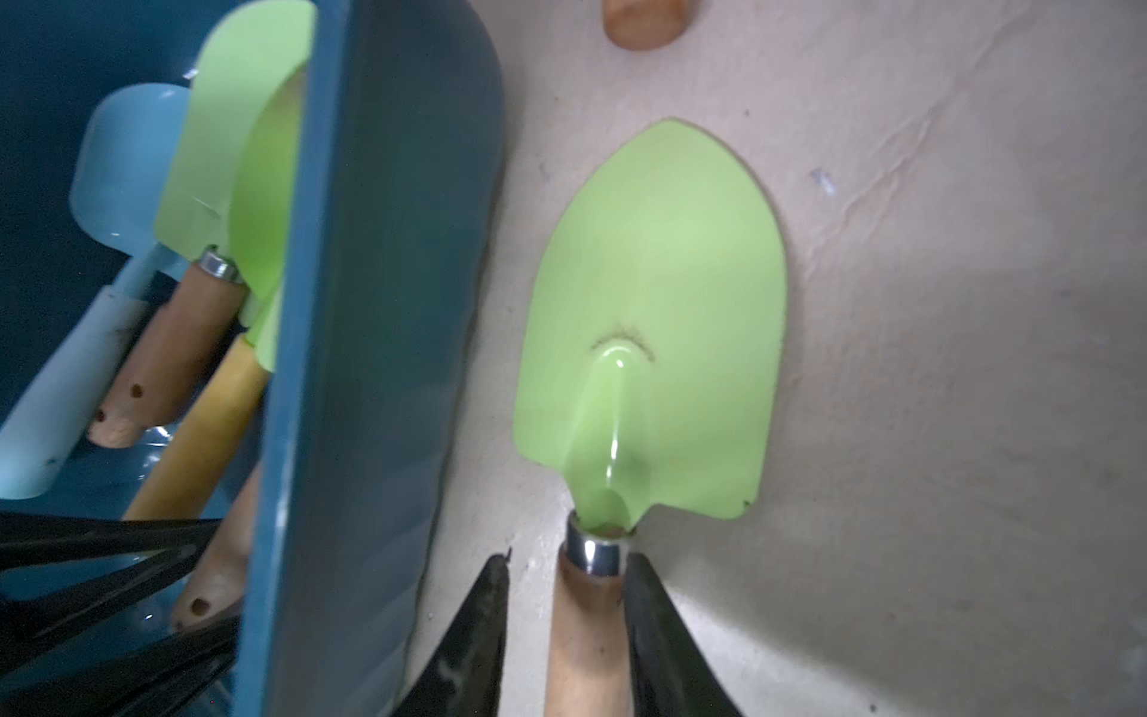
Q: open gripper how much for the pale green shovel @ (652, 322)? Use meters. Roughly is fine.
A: Something like 0.07 m.
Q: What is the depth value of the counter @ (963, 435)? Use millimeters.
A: Approximately 87 mm.
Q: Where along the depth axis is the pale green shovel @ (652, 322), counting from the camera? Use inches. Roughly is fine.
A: Looks like 4 in.
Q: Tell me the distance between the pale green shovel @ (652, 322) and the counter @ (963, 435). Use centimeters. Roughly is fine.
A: 7 cm or so.
